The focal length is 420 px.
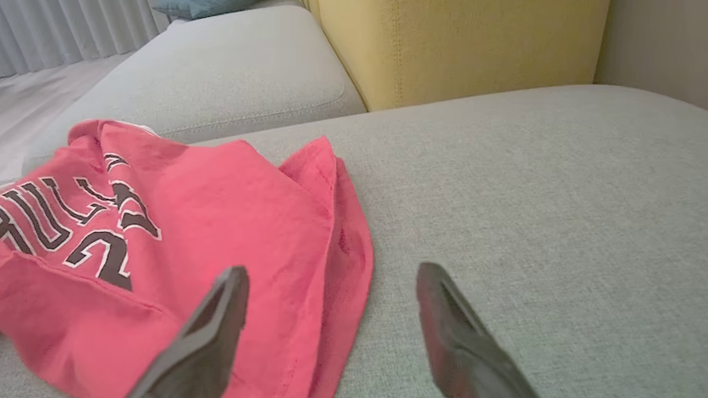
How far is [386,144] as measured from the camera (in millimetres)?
365

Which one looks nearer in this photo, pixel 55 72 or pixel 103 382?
pixel 103 382

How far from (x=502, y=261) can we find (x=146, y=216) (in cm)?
22.2

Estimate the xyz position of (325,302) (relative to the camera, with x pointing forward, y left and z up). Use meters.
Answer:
(0.205, 0.014, -0.052)

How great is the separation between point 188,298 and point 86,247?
0.334ft

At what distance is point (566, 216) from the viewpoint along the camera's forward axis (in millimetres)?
258

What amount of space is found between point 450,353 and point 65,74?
3.809 meters

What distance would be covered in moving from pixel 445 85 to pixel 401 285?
1.406 feet

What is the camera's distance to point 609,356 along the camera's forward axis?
0.179 m

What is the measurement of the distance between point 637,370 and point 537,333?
0.040 metres

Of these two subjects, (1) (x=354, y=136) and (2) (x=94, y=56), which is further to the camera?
(2) (x=94, y=56)

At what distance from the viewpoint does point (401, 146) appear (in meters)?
0.358

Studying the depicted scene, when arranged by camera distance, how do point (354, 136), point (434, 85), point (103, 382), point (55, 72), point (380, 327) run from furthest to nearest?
point (55, 72)
point (434, 85)
point (354, 136)
point (380, 327)
point (103, 382)

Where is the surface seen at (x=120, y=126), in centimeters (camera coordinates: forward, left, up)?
(38.0, 21.6, 6.7)

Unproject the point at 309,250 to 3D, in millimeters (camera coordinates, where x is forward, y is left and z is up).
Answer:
(227, 25, -28)

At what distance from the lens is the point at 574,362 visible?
0.177m

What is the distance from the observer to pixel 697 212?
25.4 cm

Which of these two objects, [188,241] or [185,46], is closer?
[188,241]

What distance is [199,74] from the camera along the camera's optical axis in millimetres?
739

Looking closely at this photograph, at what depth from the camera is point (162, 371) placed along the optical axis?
7.0cm

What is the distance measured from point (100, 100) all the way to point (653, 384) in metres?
0.829

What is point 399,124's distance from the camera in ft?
1.361

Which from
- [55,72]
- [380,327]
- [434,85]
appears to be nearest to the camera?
[380,327]
